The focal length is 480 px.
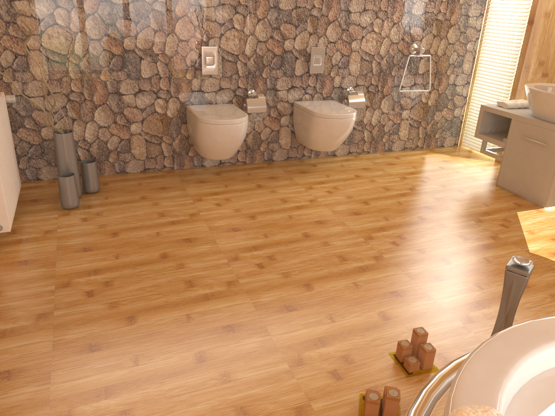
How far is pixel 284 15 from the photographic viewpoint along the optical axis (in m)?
3.62

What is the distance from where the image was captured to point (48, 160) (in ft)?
11.2

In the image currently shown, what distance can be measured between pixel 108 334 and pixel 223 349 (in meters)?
0.48

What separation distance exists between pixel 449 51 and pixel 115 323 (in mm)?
3686

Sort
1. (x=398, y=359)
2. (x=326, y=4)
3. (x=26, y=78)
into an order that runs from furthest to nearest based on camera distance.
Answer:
(x=326, y=4), (x=26, y=78), (x=398, y=359)

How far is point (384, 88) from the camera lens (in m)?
4.19

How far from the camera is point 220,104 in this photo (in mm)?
3680

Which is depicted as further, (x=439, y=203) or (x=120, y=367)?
(x=439, y=203)

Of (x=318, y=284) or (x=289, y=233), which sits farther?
(x=289, y=233)

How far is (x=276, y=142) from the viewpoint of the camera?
4.01m

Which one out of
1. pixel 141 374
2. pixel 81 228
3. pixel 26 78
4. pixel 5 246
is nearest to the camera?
pixel 141 374

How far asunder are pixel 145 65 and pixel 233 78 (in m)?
0.65

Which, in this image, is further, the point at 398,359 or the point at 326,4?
the point at 326,4

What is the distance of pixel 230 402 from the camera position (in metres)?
1.66

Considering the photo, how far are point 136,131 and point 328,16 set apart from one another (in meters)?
1.73

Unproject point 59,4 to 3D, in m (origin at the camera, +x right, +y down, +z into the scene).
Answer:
(-1.39, -1.30, 3.06)

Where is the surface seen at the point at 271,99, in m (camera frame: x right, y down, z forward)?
(-0.05, -0.87, 3.84)

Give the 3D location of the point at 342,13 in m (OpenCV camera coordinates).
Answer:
(0.51, -1.53, 3.79)

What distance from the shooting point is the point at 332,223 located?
3.02m

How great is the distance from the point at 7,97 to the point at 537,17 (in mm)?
3910

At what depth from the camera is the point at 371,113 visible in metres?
4.24

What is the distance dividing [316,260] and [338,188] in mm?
1123

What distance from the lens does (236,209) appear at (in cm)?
315
